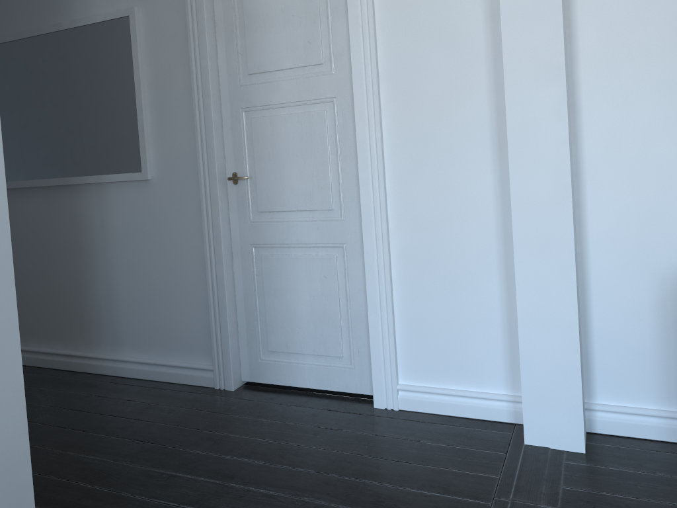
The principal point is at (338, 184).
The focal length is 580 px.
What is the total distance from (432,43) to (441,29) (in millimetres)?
72

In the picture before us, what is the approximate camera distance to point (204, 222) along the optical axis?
10.2 feet

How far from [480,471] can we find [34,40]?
3360mm

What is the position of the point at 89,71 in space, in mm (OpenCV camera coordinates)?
(-1443, -657, 3375)

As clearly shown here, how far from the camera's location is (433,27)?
8.41 ft

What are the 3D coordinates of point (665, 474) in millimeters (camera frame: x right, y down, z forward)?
(1152, 1021, 2051)

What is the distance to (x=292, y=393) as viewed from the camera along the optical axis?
3002 millimetres

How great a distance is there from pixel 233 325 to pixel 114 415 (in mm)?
711

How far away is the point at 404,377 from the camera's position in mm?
2723

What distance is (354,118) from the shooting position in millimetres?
2799

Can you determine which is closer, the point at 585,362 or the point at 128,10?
the point at 585,362

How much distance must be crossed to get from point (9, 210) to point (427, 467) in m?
3.05

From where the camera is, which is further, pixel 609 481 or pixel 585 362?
pixel 585 362

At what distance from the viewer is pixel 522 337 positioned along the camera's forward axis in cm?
230

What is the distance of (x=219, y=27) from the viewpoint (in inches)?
121

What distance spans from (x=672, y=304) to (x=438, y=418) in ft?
3.57

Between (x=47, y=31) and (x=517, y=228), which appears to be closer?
(x=517, y=228)

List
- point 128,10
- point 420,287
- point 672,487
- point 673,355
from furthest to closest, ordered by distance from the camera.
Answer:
1. point 128,10
2. point 420,287
3. point 673,355
4. point 672,487

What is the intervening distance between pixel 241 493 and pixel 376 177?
1.39m

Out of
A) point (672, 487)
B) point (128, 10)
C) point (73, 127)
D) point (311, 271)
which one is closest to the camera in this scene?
point (672, 487)

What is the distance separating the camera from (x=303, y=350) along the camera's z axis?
9.83 ft

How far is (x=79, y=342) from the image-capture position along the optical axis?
11.7 feet

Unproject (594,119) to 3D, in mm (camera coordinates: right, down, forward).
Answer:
(1020, -260, 2324)
